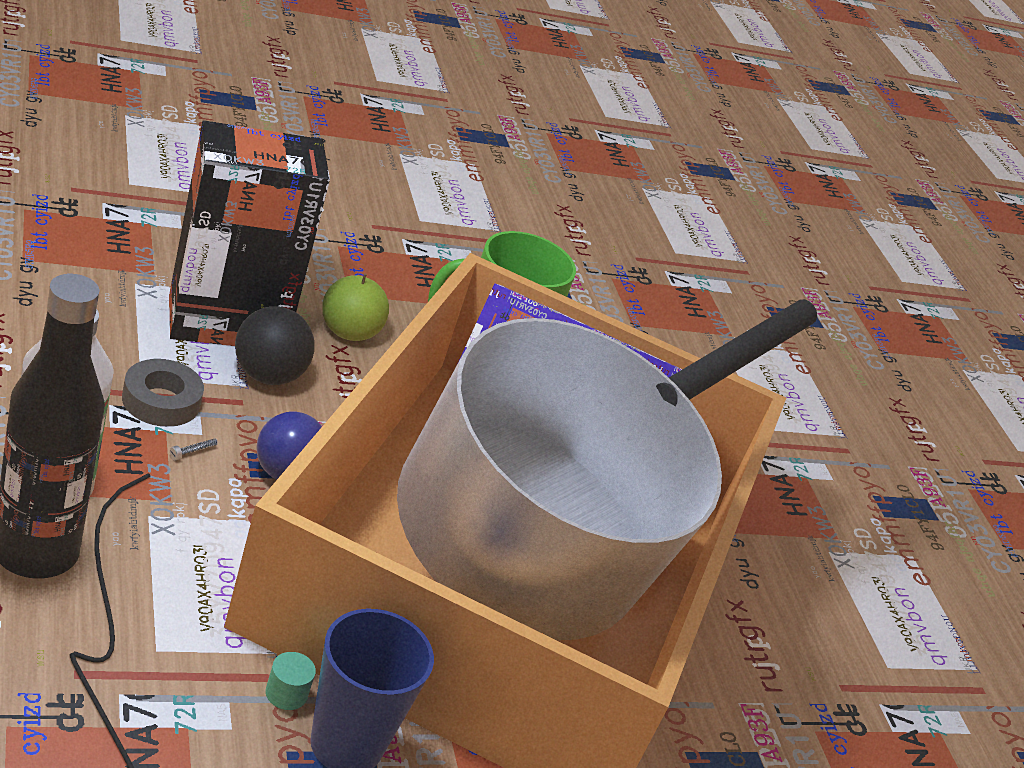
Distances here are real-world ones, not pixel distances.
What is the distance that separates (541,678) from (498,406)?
0.23m

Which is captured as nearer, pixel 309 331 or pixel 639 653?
pixel 639 653

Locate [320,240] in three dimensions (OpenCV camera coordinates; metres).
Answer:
(-0.188, -0.141, 1.507)

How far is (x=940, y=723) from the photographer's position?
1.22 m

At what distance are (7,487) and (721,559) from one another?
0.50 m

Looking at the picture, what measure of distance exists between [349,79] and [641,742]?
102.0 centimetres

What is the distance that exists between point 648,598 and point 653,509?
0.416 ft

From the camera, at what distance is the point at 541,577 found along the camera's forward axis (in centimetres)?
99.9

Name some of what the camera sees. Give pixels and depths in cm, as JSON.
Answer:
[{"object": "bolt", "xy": [179, 451], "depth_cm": 119.8}]

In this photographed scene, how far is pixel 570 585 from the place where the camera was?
3.291ft

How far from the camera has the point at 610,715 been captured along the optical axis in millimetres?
1001

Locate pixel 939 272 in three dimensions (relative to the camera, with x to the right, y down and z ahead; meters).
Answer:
(0.512, -0.134, 1.839)

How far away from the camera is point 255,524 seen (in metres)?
1.02

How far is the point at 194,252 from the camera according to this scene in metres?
1.27

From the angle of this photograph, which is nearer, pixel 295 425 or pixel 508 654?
pixel 508 654

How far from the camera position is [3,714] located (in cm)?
97.6

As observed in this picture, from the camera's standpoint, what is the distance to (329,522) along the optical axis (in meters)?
1.20

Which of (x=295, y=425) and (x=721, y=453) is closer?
(x=295, y=425)
